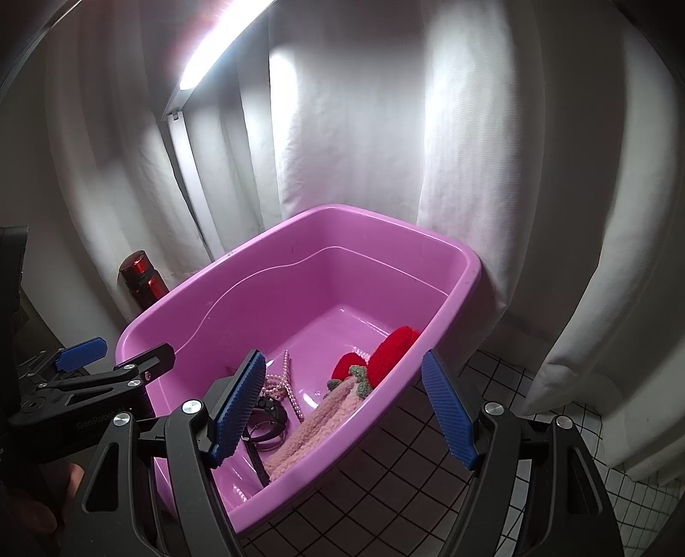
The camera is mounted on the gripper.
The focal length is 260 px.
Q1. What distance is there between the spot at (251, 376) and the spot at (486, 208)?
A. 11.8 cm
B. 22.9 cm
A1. B

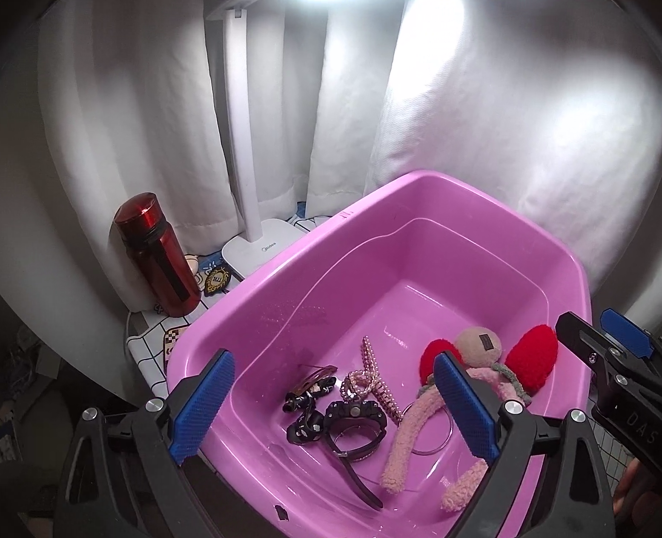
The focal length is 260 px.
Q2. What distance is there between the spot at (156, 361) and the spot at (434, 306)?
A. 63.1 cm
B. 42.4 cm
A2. B

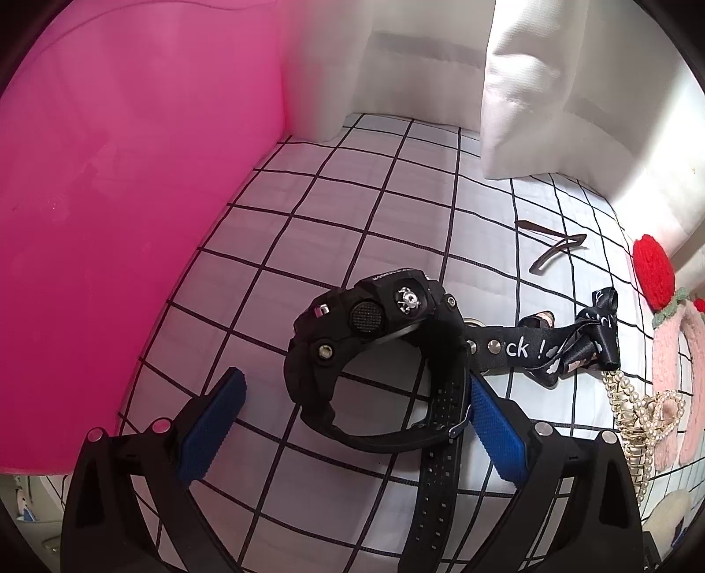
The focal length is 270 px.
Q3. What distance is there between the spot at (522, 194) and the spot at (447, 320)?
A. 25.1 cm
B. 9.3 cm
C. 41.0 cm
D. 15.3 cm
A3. D

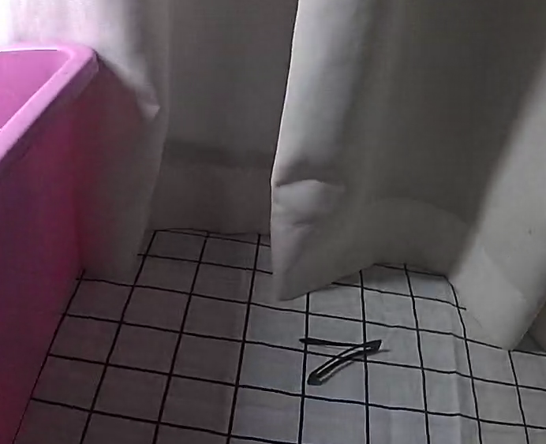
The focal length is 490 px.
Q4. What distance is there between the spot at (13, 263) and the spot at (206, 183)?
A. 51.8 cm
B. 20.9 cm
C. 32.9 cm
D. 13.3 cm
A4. B

